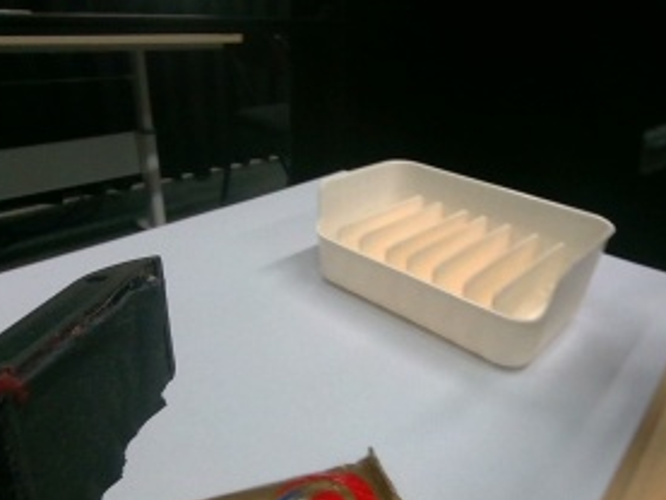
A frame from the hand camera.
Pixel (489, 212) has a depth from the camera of 0.494 m.
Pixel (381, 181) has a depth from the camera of 0.539 m.
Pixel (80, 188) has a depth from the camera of 2.331 m.
